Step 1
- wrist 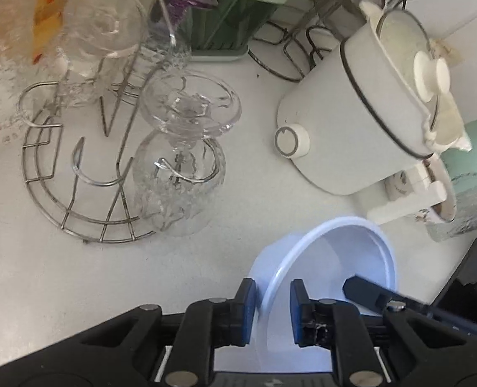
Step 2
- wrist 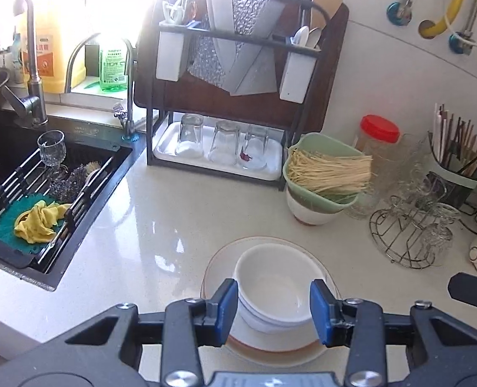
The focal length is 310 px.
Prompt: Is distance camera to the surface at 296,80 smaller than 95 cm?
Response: yes

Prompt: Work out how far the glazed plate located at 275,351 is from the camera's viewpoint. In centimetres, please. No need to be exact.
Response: 34 cm, roughly.

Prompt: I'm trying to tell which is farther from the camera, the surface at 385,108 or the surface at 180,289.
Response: I'd go with the surface at 385,108.

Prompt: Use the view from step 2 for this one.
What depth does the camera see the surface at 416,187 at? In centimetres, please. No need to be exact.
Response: Estimated at 56 cm.

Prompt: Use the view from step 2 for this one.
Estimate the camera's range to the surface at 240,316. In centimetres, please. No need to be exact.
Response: Somewhere near 36 cm.

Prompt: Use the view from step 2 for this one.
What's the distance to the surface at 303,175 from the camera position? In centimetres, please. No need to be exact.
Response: Its depth is about 54 cm.

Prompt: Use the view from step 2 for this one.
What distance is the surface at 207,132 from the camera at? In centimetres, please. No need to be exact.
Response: Somewhere near 68 cm.

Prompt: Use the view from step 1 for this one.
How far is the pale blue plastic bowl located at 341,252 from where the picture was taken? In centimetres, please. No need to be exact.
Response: Around 20 cm.

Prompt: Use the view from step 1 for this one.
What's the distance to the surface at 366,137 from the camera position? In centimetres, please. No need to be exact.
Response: Close to 30 cm.

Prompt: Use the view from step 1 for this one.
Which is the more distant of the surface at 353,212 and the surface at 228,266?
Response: The surface at 353,212 is the farther one.

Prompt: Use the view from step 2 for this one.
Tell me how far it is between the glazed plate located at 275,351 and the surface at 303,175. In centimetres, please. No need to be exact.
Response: Roughly 30 cm in a straight line.

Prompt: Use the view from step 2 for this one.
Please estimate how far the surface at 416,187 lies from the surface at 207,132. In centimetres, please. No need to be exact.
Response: Roughly 46 cm.

